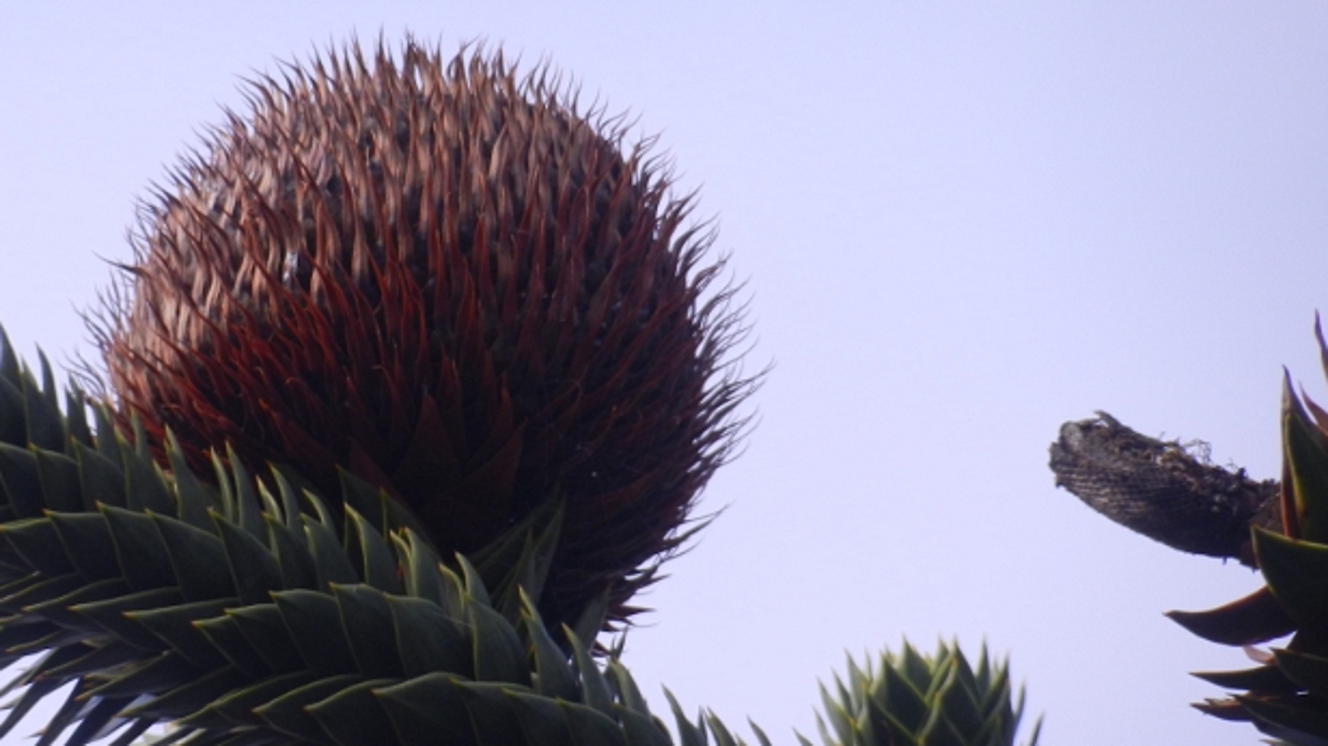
Input: What's the real length of the brown cone seen at (440,313), longest dimension? Answer in a sentence.
Output: It's about 15.3 cm long.
Input: width of the dry grey stub seen at (1163,488)? Answer in a sentence.
Output: I'd estimate 2.3 cm.
Input: What is the true 3D distance from the brown cone seen at (440,313) to the dry grey stub seen at (1163,488)? Tell me briefly.
Output: Roughly 17.7 cm.
